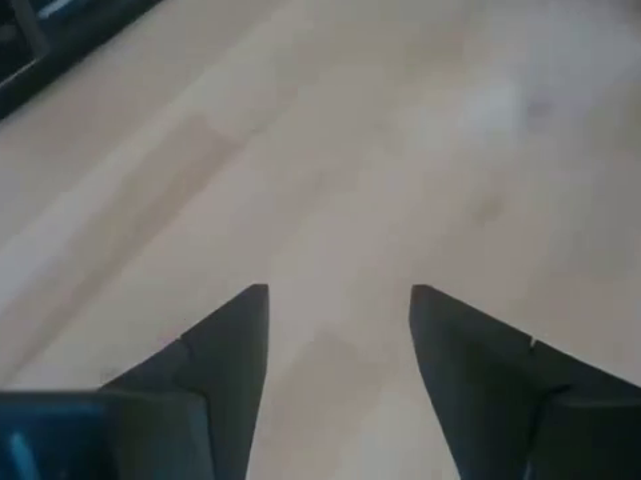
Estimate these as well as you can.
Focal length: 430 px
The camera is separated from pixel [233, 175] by 23.2 cm.
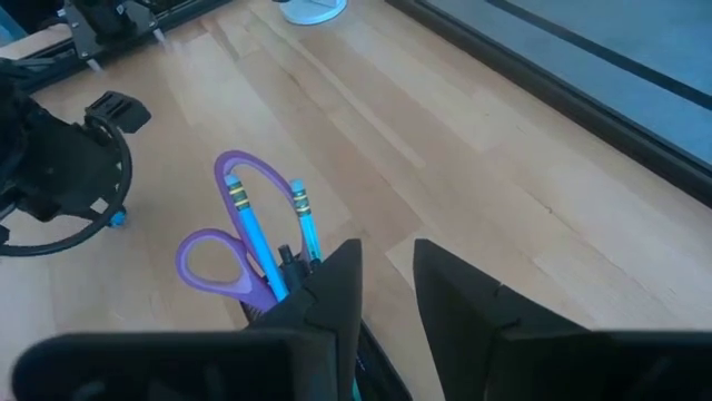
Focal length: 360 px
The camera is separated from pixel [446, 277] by 7.9 cm.
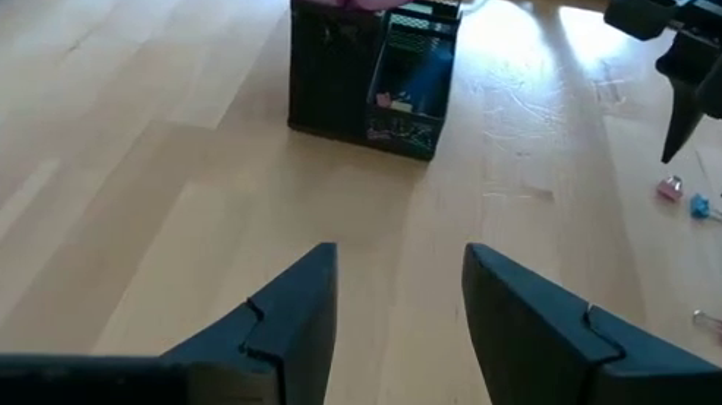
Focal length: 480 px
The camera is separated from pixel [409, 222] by 29.8 cm.
